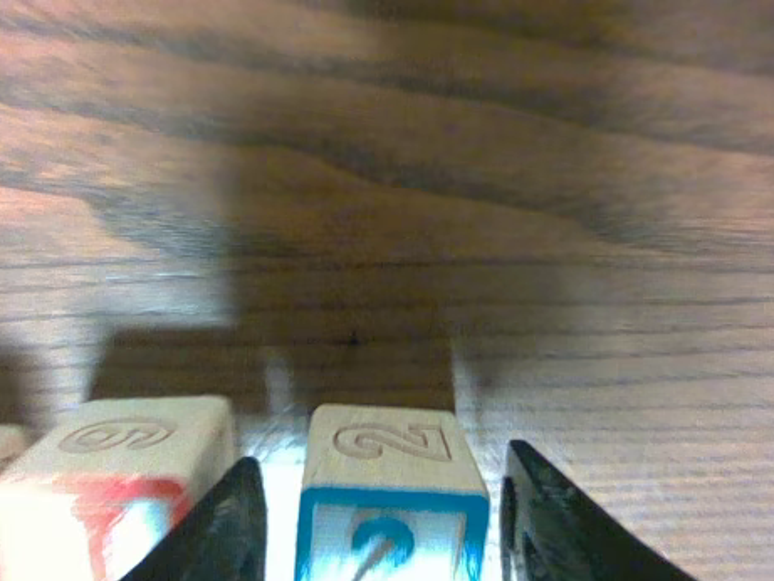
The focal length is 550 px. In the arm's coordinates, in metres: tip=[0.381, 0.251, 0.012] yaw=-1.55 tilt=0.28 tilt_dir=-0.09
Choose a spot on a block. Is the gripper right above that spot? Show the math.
Block: pixel (395, 502)
Where the gripper would land: (368, 499)
Error right in the picture ≈ 0.004 m
Error up in the picture ≈ 0.005 m
Picture right, in the arm's axes = (cos(yaw), sin(yaw)) = (cos(-1.55), sin(-1.55)) = (0.021, -1.000)
Picture up, in the arm's axes = (-sin(yaw), cos(yaw)) = (1.000, 0.021)
Move = error right × picture right + error up × picture up = 0.004 × (0.021, -1.000) + 0.005 × (1.000, 0.021) = (0.005, -0.004) m
Goal = tip + move = (0.381, 0.251) + (0.005, -0.004) = (0.386, 0.247) m
Distance to move = √(0.005² + (-0.004)²) = 0.006 m
Lined up (within 0.02 m)? 0.006 < 0.02, so yes
